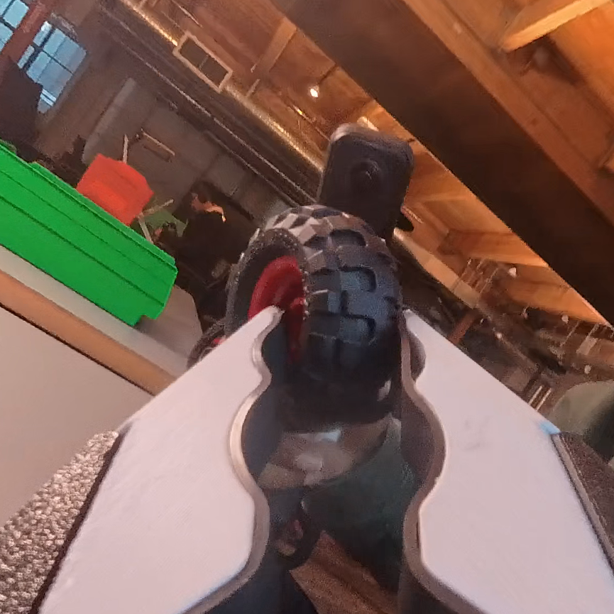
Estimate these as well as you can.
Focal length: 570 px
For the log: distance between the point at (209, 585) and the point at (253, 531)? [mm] 10
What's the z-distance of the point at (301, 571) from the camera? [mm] 2259
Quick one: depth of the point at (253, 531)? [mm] 75
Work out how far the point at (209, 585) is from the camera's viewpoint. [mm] 67
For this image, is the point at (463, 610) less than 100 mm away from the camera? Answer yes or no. Yes.
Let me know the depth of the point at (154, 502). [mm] 81
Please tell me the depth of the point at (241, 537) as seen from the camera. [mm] 74
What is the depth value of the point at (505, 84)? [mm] 4207
